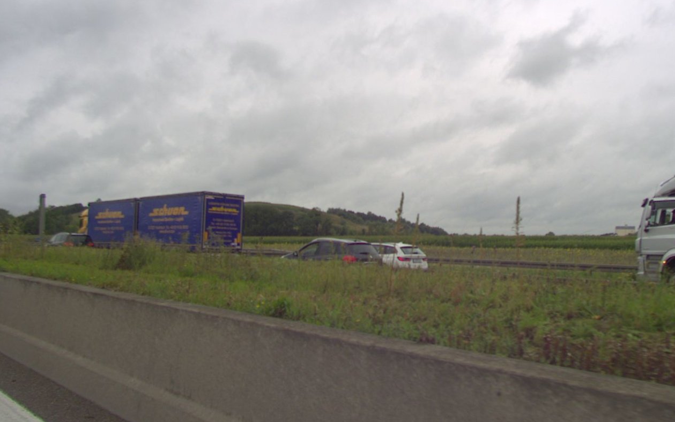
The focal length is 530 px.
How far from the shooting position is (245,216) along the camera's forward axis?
30487 millimetres

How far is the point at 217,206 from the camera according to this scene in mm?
29374

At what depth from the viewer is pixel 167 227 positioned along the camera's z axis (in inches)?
1290

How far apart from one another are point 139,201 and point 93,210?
7230 mm

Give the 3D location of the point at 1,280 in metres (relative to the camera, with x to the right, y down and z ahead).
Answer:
(-4.41, 0.90, 7.59)

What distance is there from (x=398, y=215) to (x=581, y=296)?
65.0 inches

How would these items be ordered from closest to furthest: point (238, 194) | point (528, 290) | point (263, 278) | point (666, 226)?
point (528, 290)
point (263, 278)
point (666, 226)
point (238, 194)

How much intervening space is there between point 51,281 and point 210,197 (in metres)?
23.0

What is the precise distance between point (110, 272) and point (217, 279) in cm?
201

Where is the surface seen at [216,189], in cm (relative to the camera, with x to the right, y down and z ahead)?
(-629, -112, 2924)

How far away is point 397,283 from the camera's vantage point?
5414 mm

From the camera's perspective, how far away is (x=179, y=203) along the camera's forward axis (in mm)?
31831

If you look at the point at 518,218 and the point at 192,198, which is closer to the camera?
the point at 518,218

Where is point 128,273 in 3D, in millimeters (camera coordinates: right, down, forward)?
(-2957, 882, 8017)

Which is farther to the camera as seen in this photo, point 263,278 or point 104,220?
point 104,220

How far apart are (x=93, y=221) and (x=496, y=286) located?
4119cm

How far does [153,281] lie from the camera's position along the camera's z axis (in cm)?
693

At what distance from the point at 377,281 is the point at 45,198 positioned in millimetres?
85313

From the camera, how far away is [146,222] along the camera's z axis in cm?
3473

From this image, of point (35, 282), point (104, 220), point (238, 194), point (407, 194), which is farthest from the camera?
point (104, 220)

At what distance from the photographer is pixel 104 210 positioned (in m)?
39.7

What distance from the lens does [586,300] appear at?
3.86 metres

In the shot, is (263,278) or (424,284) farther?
(263,278)
